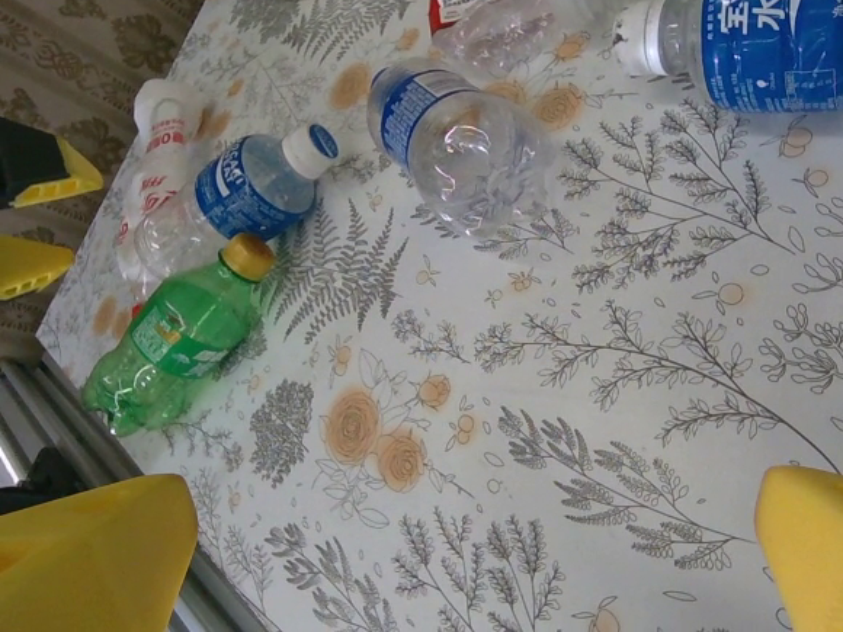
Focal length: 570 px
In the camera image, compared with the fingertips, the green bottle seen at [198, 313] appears higher.
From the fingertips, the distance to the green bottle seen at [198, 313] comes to 31 centimetres.
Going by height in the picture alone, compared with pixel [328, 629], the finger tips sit higher.
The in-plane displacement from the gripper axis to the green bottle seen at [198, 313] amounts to 17 centimetres to the left and 9 centimetres down.
